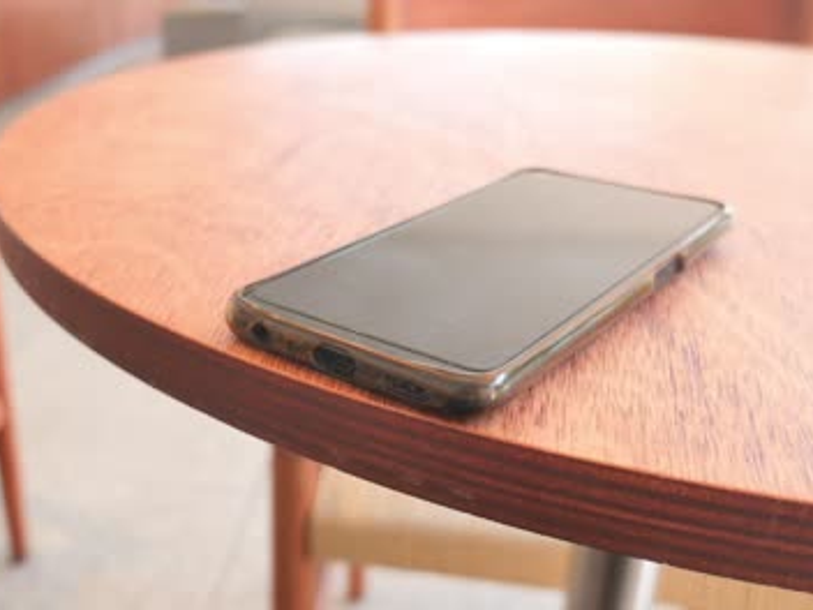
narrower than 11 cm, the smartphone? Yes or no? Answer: Yes.
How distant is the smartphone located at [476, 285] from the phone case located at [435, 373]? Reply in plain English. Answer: As the crow flies, the phone case located at [435, 373] to the smartphone located at [476, 285] is 5.2 cm.
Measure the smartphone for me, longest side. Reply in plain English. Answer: The true length of the smartphone, not its pixel size, is 15.5 cm.
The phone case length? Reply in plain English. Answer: The longest measurement of the phone case is around 14.3 cm.
